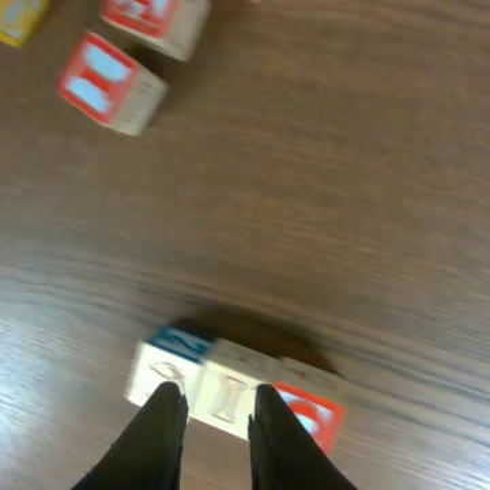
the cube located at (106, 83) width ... 4.3cm
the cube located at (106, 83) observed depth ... 19.2cm
